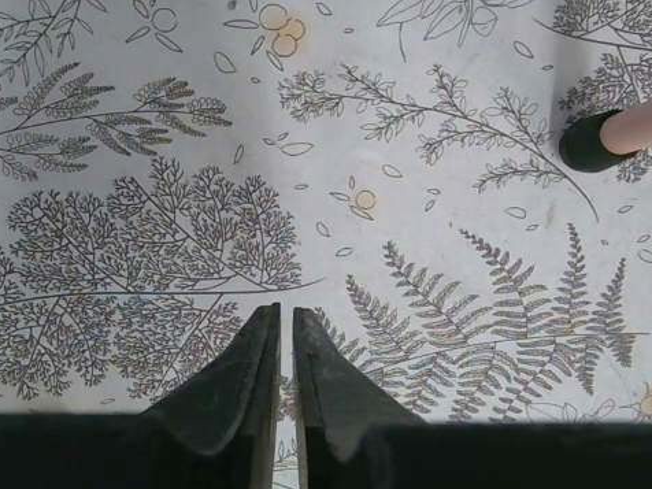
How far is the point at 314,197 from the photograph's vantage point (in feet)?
0.72

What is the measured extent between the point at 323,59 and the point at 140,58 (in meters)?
0.06

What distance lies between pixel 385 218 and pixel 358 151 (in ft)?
0.09

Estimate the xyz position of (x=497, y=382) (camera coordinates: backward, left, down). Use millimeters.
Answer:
(-251, -72, 58)

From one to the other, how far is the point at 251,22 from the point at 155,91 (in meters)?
0.04

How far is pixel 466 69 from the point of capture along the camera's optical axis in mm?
212

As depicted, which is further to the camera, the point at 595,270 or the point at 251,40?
the point at 595,270

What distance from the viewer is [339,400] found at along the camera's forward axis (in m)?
0.09

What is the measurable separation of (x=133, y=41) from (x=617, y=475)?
0.20 metres

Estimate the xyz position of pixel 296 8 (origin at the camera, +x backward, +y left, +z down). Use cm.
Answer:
(-20.0, 1.0, -8.0)

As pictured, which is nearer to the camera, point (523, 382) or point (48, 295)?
point (48, 295)

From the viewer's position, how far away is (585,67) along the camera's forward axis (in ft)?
0.71

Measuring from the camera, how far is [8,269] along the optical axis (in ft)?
0.70

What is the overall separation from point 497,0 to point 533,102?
38 mm

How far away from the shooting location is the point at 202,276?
0.22 m

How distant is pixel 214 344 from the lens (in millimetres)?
231

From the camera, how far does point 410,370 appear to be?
24.4 centimetres

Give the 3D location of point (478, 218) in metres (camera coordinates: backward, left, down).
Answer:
(-0.229, -0.058, -0.010)

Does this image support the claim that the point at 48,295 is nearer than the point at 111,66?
No

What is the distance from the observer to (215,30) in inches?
7.82

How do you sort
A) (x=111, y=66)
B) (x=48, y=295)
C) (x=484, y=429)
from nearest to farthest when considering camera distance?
(x=484, y=429) → (x=111, y=66) → (x=48, y=295)

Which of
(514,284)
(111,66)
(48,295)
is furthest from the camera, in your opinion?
(514,284)

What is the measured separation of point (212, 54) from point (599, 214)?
15.8cm
